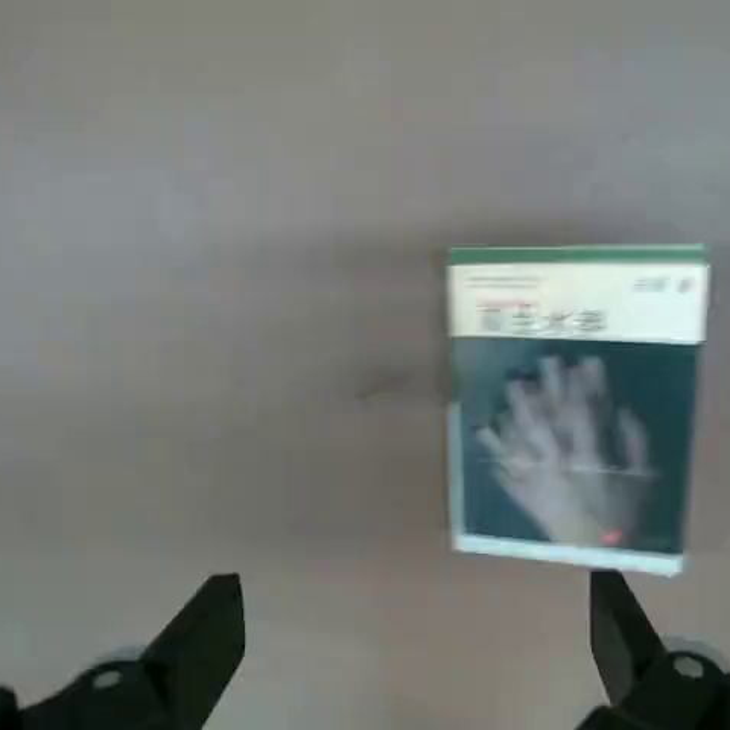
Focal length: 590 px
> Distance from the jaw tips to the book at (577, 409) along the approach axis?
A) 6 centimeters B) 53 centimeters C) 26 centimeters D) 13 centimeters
C
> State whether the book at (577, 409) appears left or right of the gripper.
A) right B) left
A
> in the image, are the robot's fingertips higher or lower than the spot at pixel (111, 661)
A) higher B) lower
A
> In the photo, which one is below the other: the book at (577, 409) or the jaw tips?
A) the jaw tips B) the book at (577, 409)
A
